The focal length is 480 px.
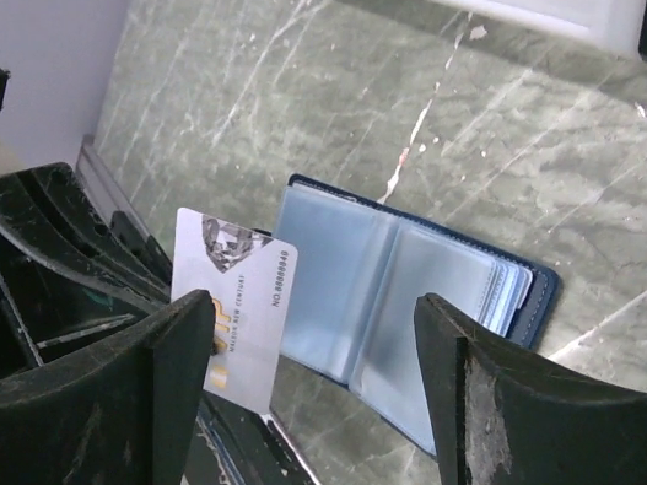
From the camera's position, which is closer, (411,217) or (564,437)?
(564,437)

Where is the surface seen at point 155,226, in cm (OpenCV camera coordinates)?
(-16.8, -1.6, 48.4)

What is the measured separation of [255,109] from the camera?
1.202 ft

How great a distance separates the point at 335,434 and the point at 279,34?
0.903ft

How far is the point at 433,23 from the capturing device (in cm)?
25.0

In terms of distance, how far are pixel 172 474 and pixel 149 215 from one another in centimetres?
41.8

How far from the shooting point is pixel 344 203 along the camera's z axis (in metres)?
0.26

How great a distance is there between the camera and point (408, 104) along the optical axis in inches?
10.17

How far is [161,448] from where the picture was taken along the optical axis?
0.345 ft

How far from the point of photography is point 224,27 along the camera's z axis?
1.354 ft

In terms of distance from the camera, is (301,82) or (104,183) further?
(104,183)

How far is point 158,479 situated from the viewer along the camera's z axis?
4.07 inches

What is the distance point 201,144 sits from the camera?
424 mm

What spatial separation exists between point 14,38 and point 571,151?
0.62m

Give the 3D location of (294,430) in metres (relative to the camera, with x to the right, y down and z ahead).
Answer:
(-0.019, 0.119, 0.305)

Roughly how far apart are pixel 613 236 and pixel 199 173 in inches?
13.08

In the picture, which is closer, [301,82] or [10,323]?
[10,323]

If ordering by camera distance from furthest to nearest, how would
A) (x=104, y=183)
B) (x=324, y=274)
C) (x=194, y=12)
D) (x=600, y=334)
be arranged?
(x=104, y=183) → (x=194, y=12) → (x=324, y=274) → (x=600, y=334)

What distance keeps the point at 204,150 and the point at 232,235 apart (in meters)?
0.26

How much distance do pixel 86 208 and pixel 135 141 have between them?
32.9 centimetres

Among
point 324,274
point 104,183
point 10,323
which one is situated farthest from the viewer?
point 104,183

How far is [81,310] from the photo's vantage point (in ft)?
0.73

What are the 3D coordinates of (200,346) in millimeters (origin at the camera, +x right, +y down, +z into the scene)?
(-35, 30, 139)
